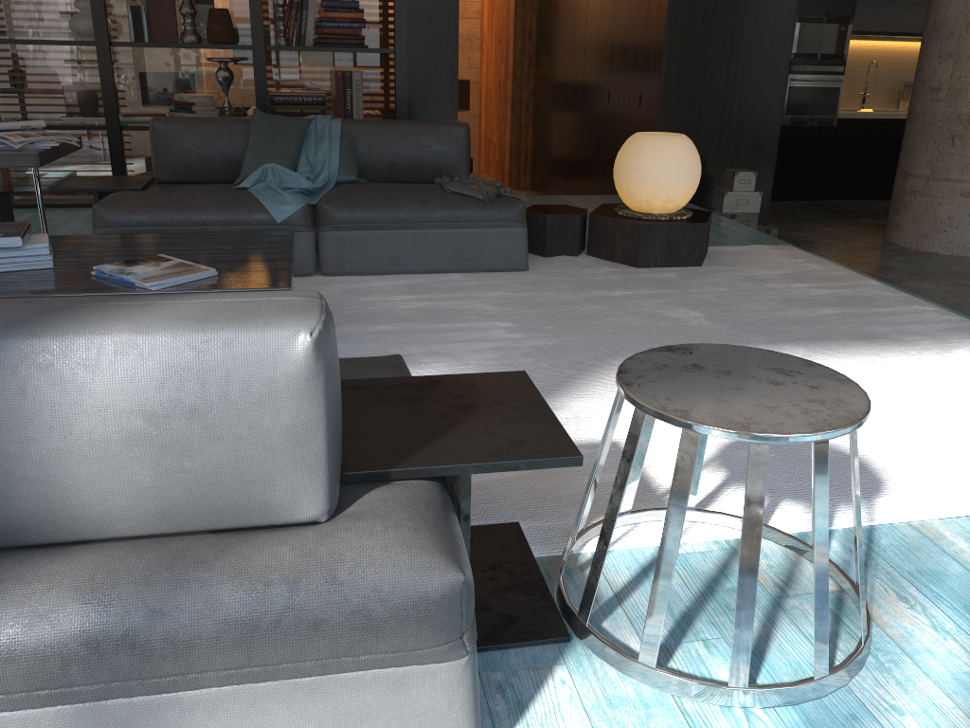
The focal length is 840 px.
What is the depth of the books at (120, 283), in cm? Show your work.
Edges: (93, 279), (218, 280)
True span ≈ 41.6 cm
Span in pixels = √((218 − 93)² + (280 − 279)²) = 125 px
Distance = focal length × true span ÷ span in pixels = 840 × 41.6 ÷ 125 = 279.6 cm
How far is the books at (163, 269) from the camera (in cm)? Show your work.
Edges: (93, 268), (217, 274)
True span ≈ 41.5 cm
Span in pixels = √((217 − 93)² + (274 − 268)²) = 124 px
Distance = focal length × true span ÷ span in pixels = 840 × 41.5 ÷ 124 = 281.1 cm
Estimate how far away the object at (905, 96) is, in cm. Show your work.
Edges: (907, 81), (901, 111)
True span ≈ 37.2 cm
Span in pixels = √((907 − 901)² + (111 − 81)²) = 31 px
Distance = focal length × true span ÷ span in pixels = 840 × 37.2 ÷ 31 = 1008.0 cm
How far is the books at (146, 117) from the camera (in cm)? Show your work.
Edges: (119, 118), (167, 114)
True span ≈ 32.4 cm
Span in pixels = √((167 − 119)² + (118 − 114)²) = 48 px
Distance = focal length × true span ÷ span in pixels = 840 × 32.4 ÷ 48 = 567.0 cm
